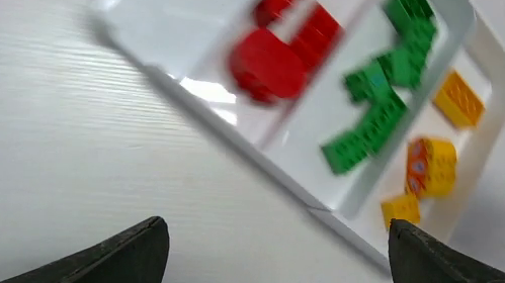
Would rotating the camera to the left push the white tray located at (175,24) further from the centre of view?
no
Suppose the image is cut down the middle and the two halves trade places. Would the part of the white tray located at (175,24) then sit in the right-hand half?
yes
